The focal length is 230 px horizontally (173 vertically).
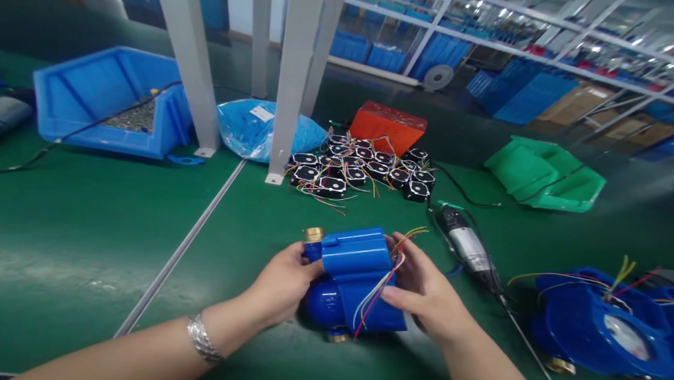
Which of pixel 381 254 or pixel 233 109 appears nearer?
pixel 381 254

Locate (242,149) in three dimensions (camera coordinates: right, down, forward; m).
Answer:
(-0.175, -0.098, 0.432)

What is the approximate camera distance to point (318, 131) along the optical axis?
0.517 meters

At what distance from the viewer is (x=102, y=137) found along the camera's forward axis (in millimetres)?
341

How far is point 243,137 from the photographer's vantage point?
0.446 m

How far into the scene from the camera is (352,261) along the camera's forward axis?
0.652 ft

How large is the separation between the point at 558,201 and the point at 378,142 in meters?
0.455

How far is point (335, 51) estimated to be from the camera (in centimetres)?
379.8

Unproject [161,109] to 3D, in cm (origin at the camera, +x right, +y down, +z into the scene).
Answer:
(-26.1, -15.7, 34.9)

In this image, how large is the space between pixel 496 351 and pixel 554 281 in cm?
21.0

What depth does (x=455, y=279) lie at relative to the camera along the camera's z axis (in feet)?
1.204

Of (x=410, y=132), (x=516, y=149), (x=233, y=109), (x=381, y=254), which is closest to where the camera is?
(x=381, y=254)

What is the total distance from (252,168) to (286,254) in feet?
0.886

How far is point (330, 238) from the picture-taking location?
0.214m

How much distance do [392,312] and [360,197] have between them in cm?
28.8

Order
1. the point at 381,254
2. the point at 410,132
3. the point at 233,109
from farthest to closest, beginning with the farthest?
the point at 410,132 → the point at 233,109 → the point at 381,254

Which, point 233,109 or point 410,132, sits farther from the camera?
point 410,132

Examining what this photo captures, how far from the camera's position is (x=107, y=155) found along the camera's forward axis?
382 mm

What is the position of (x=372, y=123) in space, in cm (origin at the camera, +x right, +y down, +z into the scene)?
(8.0, -19.9, 56.0)

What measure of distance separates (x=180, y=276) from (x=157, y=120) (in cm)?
30.2

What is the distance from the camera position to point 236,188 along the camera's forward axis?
1.286ft

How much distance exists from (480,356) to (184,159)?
0.521 m
